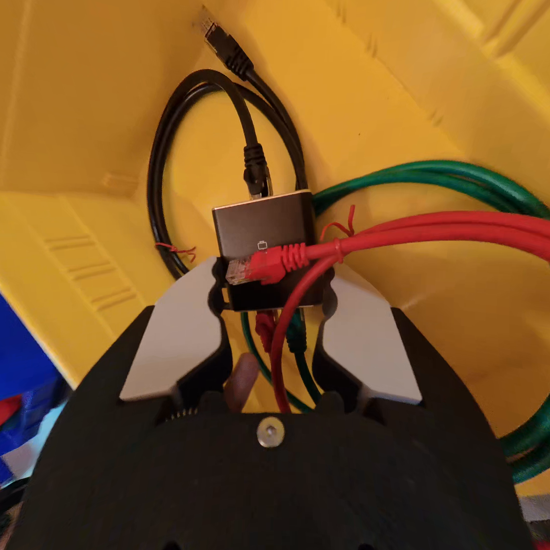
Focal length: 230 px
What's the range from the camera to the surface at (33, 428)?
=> About 35.5 cm
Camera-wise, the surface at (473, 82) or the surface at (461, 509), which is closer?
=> The surface at (461, 509)
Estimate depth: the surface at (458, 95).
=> About 9.0 cm
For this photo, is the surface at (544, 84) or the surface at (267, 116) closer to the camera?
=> The surface at (544, 84)
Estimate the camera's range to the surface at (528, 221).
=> About 7.2 cm
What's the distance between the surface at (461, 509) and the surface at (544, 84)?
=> About 10.4 cm
